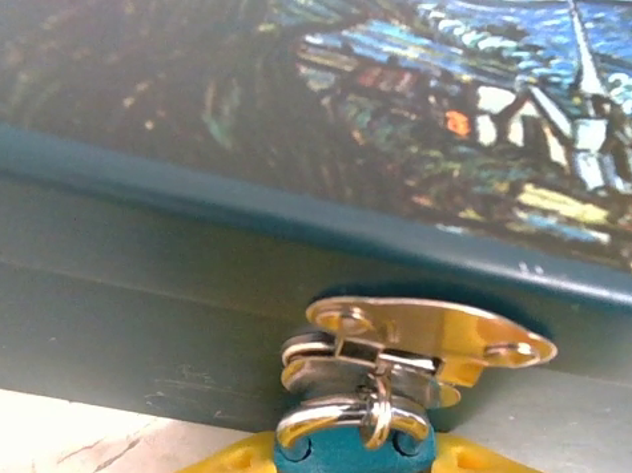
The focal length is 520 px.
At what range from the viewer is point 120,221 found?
51 millimetres

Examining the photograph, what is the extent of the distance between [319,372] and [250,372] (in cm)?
1.4

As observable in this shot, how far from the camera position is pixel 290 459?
75 millimetres

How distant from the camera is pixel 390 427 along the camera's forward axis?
71 mm

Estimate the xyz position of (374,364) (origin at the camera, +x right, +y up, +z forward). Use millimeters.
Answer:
(7, -16, 65)

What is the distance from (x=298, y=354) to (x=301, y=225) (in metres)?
0.024

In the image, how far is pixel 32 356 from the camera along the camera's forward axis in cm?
8.5

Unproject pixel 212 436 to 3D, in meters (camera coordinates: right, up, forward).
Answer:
(-0.020, -0.039, 0.100)

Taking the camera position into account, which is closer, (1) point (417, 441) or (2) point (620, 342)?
(2) point (620, 342)

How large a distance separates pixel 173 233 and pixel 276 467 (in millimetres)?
44

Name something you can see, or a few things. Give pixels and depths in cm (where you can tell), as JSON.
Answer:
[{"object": "brass hasp", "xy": [426, 335], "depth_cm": 5.6}, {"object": "padlock", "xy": [333, 461], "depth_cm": 7.4}, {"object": "blue painted tin box", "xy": [466, 109]}]

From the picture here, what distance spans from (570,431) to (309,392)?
0.145 feet

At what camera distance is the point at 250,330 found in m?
0.068

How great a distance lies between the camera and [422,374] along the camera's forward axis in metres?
0.065

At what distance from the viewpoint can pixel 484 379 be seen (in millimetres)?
71

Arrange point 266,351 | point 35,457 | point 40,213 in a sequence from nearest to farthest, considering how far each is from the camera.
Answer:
point 40,213, point 266,351, point 35,457

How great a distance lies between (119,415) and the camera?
10.0 centimetres

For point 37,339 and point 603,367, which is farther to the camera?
point 37,339
